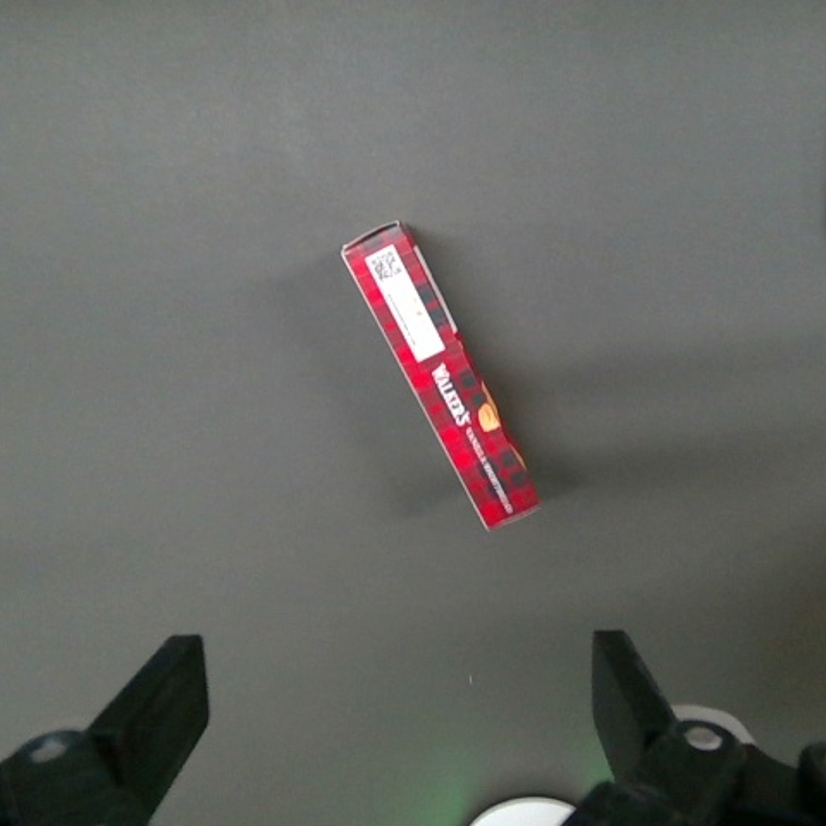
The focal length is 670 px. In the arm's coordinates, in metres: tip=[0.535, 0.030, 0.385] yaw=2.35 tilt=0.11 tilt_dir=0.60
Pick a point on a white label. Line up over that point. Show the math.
White label: at (388, 267)
Where the gripper would land: (431, 379)
Error right in the picture ≈ -0.026 m
Error up in the picture ≈ 0.075 m
Picture right, in the arm's axes = (cos(yaw), sin(yaw)) = (cos(2.35), sin(2.35)) = (-0.703, 0.711)
Picture up, in the arm's axes = (-sin(yaw), cos(yaw)) = (-0.711, -0.703)
Move = error right · picture right + error up · picture up = -0.026 · (-0.703, 0.711) + 0.075 · (-0.711, -0.703) = (-0.035, -0.071) m
New position = tip + move = (0.535, 0.030) + (-0.035, -0.071) = (0.500, -0.041) m
Length of the move = √((-0.035)² + (-0.071)²) = 0.079 m
Lined up before moving (within 0.02 m)? 0.079 ≥ 0.02, so no
